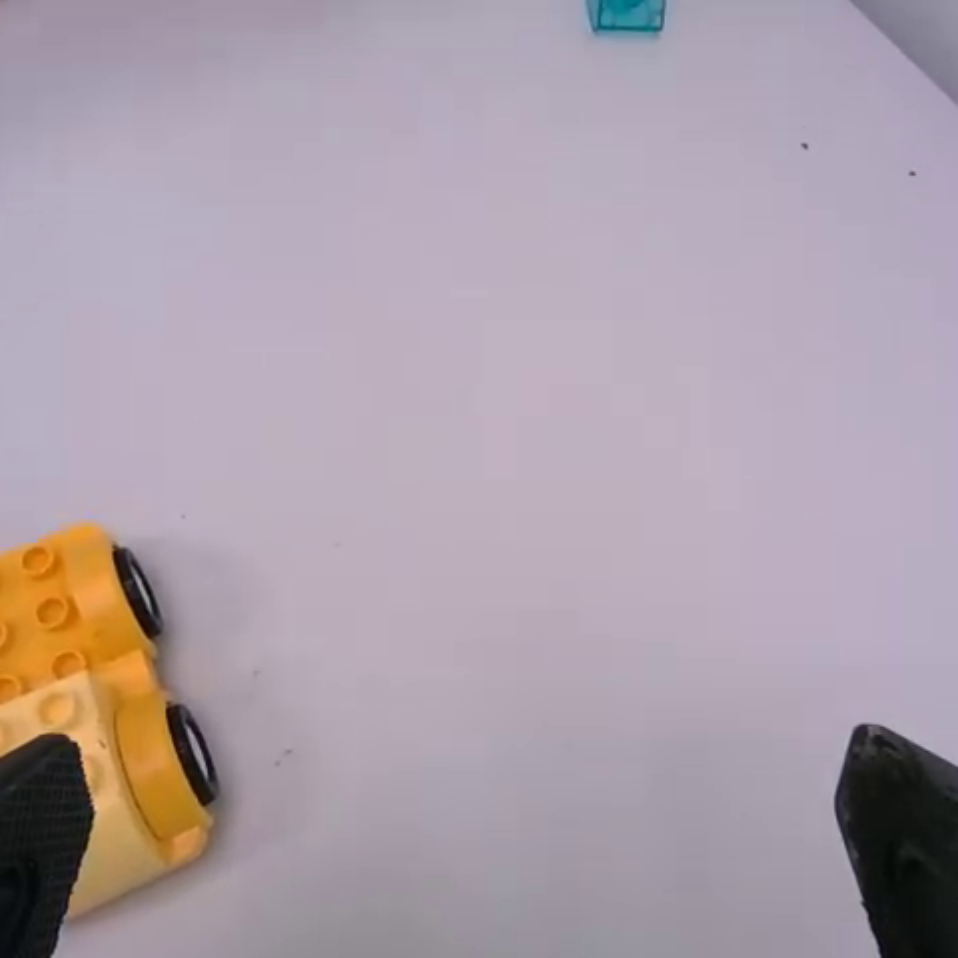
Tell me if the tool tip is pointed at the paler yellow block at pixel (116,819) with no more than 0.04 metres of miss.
no

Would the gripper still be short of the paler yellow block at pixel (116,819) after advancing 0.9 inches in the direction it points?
yes

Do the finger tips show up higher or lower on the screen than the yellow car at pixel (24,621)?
lower

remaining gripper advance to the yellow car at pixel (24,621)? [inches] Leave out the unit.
3.8

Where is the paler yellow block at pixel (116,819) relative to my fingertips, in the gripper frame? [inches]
left: 3.0, down: 2.6 and forward: 2.0

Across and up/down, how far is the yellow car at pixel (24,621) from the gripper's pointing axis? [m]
left: 0.113 and down: 0.047

